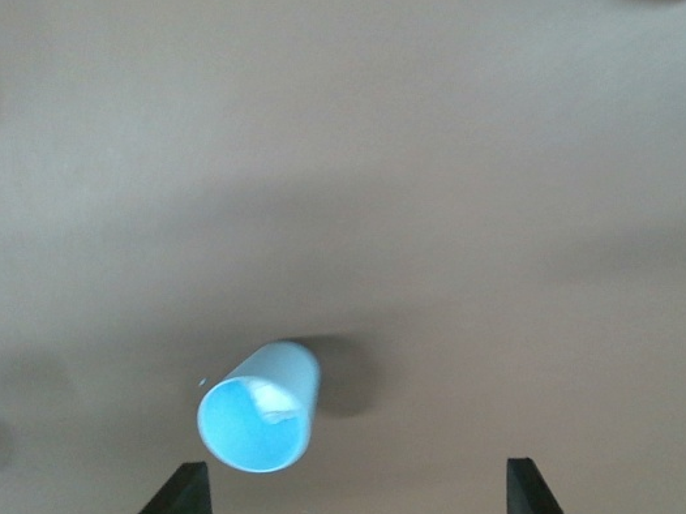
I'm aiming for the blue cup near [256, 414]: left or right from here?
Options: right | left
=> left
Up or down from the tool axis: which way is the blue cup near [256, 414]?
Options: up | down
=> down
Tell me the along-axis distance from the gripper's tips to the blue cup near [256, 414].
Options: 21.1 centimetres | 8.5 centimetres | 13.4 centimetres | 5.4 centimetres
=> 21.1 centimetres
